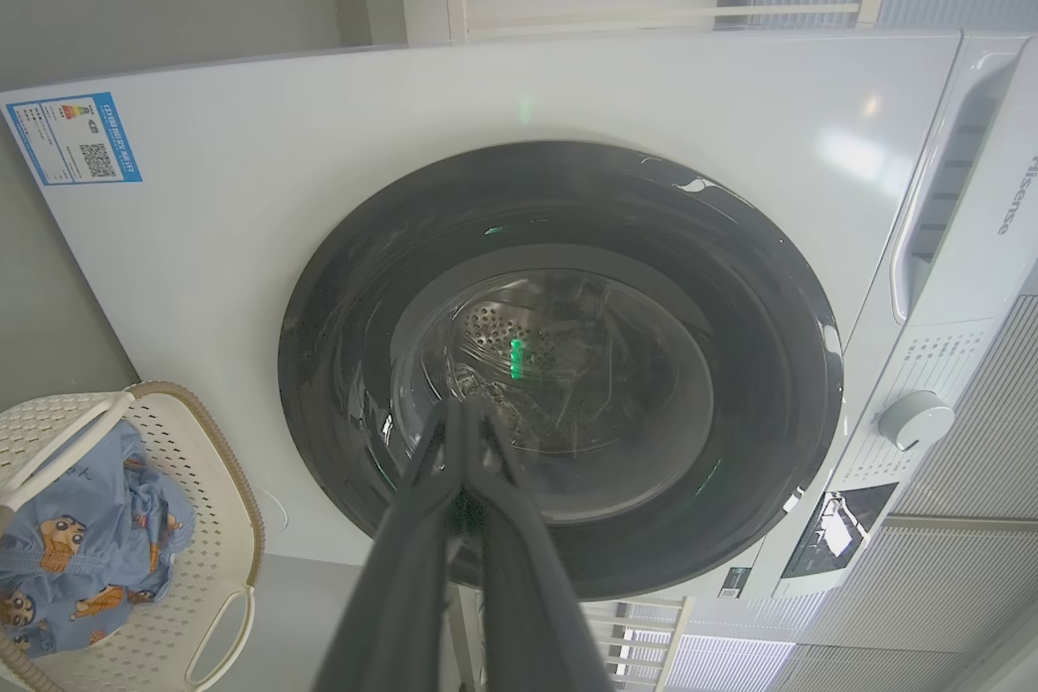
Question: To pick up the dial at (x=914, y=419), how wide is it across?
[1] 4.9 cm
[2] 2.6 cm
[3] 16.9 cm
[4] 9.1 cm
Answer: 1

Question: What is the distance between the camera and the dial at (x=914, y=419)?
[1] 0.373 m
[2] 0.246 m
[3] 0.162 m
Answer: 1

